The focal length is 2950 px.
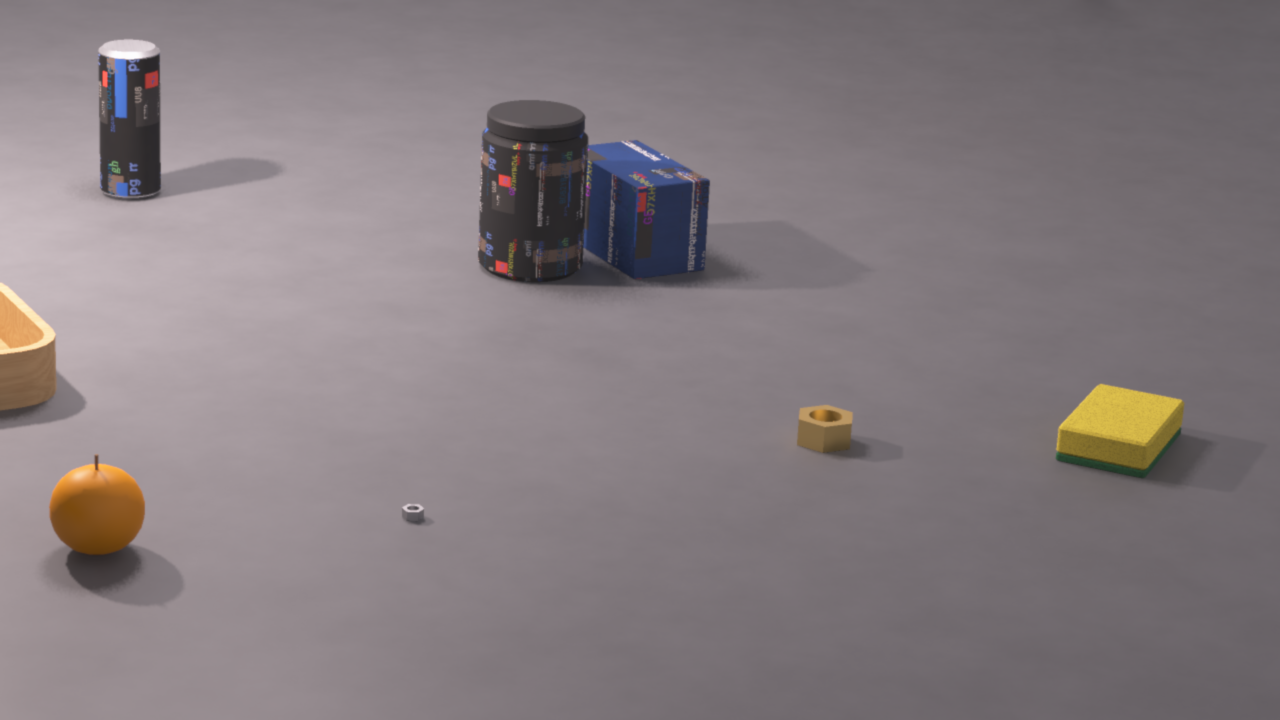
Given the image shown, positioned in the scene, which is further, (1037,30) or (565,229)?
(1037,30)

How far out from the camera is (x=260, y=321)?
2.326 m

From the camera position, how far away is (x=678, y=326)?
2.364 m

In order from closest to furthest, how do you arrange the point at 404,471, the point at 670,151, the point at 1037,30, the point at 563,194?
the point at 404,471
the point at 563,194
the point at 670,151
the point at 1037,30

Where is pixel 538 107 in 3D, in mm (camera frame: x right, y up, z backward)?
(-84, 210, -2451)

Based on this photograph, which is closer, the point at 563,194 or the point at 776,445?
the point at 776,445

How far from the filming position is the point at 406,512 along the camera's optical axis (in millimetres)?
1972

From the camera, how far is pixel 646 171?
97.80 inches

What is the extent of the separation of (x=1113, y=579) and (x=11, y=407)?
794 mm

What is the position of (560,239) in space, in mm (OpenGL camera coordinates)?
(-66, 99, -2436)

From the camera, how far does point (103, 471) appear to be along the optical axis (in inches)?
74.21

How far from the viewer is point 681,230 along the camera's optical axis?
8.116 feet

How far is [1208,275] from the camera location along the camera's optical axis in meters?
2.556

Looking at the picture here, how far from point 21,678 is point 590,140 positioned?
4.040 feet

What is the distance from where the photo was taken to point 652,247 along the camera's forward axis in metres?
2.465

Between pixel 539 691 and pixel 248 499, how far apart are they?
0.336 meters

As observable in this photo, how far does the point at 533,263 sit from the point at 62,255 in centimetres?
39.2
